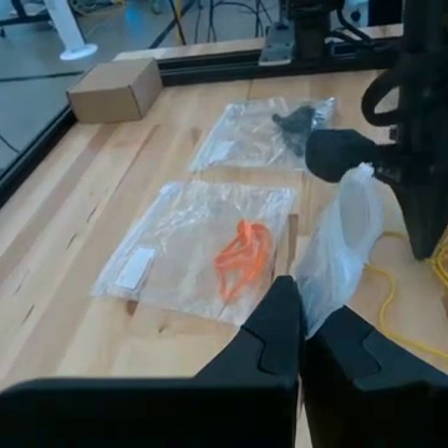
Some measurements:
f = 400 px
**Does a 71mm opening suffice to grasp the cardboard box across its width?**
No

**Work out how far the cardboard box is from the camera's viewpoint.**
575mm

